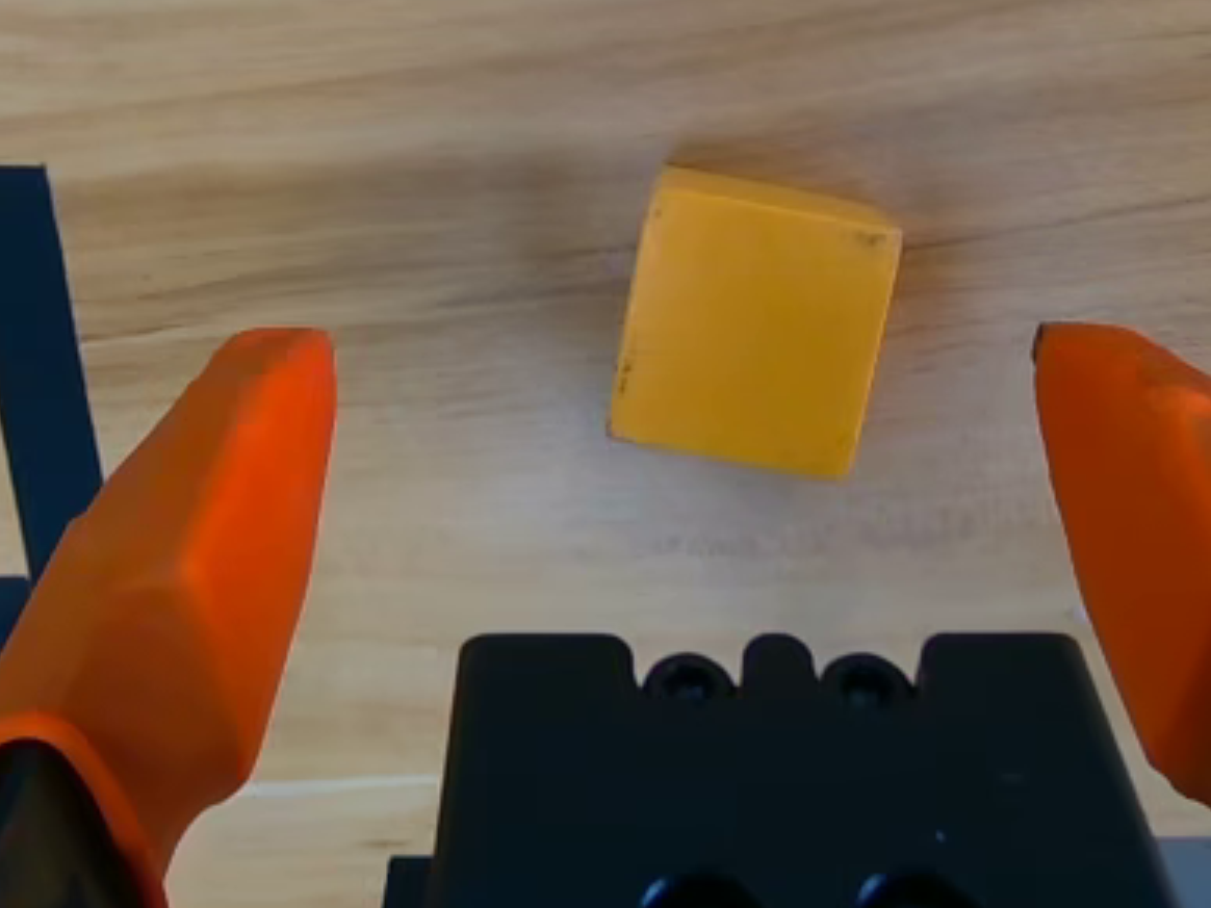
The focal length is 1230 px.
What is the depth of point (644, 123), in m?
0.221
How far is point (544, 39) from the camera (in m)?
0.220
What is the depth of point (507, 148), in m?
0.224
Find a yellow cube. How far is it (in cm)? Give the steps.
Pixel: (766, 282)
Opposite edges: (632, 299), (877, 348)
Size in pixels = √((877 - 632)² + (348 - 299)²) = 250 px
True size ≈ 3.8 cm
Depth = focal length × true size / size in pixels = 1230 × 3.8 / 250 = 18.7 cm
